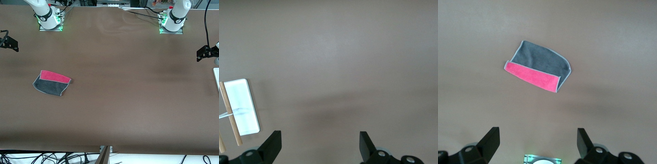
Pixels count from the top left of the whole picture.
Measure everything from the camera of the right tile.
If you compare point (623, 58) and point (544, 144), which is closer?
point (623, 58)

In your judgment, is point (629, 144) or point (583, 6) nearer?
point (583, 6)

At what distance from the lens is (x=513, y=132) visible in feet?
2.140

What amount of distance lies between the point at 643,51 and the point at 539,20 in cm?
44.8

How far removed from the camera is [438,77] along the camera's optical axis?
0.581 metres

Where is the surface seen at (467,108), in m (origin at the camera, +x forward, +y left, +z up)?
(0.619, 0.379, -0.121)

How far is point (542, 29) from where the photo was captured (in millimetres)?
528

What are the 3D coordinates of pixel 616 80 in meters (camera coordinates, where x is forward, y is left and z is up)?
(0.582, -0.302, 0.008)

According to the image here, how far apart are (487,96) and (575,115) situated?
0.417 meters

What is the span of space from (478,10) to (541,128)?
57.9 centimetres

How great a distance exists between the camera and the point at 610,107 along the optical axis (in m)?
0.615

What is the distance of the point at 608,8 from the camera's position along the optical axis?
1.662 ft

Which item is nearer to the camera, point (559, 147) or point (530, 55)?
point (530, 55)

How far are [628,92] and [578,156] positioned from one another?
411mm

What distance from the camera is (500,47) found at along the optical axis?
547mm

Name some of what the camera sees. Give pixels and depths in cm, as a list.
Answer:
- towel [538, 65]: 56.6 cm

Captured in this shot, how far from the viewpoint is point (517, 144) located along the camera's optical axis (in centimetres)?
67.2

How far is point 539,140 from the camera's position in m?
0.665
